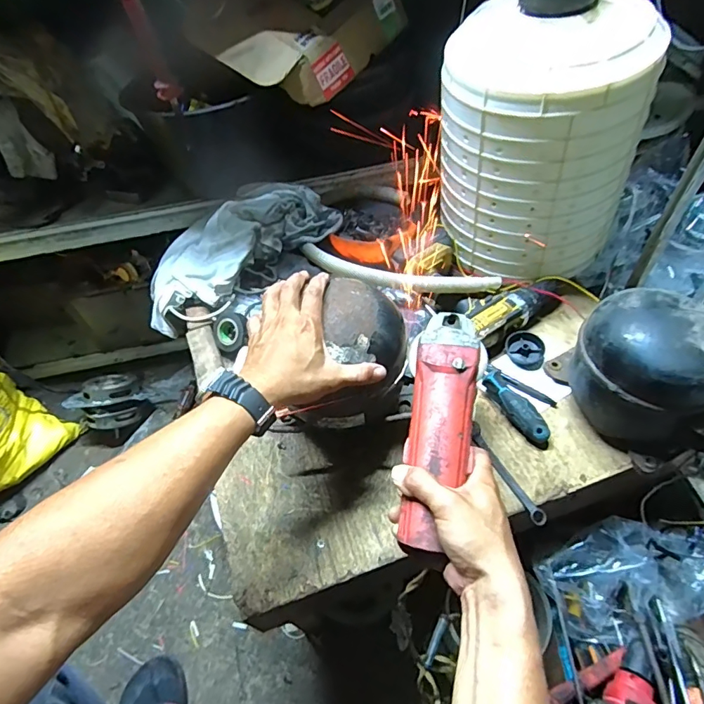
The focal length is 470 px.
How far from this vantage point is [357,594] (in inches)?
31.13

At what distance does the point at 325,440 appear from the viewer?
0.644 metres

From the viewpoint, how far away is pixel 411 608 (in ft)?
2.564

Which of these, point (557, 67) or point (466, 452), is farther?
point (557, 67)

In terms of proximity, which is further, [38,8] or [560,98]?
[38,8]

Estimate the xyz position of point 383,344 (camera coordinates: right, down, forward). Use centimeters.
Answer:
(3.5, -0.8, 52.0)

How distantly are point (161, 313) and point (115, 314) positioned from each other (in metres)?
0.281

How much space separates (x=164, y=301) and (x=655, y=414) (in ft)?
2.366

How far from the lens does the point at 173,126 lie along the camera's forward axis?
71.5 cm

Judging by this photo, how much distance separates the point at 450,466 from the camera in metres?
0.417

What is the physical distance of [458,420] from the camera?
443mm

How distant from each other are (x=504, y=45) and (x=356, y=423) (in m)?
0.494

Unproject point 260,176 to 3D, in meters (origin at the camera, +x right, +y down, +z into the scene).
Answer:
(-0.170, -0.325, 0.862)

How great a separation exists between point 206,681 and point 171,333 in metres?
0.576

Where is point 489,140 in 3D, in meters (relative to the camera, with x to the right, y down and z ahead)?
(0.181, -0.279, 0.616)

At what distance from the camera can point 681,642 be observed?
22.99 inches

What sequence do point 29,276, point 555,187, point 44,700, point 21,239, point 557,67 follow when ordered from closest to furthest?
1. point 44,700
2. point 557,67
3. point 555,187
4. point 21,239
5. point 29,276

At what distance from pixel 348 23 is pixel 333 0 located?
0.043m

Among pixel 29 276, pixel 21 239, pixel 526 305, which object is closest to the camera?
pixel 526 305

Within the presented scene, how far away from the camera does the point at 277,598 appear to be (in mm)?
532

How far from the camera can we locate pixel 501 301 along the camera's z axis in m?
0.708

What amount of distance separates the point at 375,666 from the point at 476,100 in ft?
2.773
